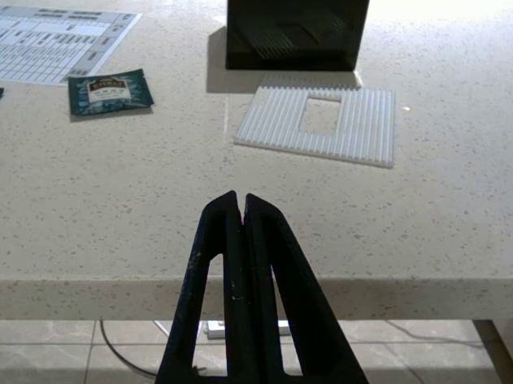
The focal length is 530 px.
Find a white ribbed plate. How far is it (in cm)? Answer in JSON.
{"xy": [359, 144], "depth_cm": 42.3}
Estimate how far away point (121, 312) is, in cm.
32.0
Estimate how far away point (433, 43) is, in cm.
56.4
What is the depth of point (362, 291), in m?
0.315
